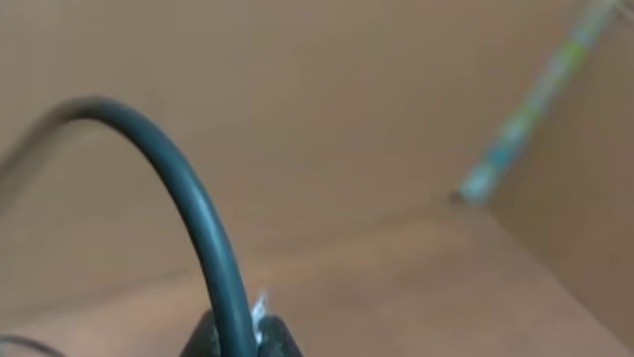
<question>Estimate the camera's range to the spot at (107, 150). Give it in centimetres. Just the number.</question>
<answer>61.0</answer>
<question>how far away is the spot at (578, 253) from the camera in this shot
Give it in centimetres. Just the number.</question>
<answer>112.7</answer>
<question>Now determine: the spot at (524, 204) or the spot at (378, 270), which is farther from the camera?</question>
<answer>spot at (524, 204)</answer>
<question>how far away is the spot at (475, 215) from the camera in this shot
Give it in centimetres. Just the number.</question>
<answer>121.9</answer>
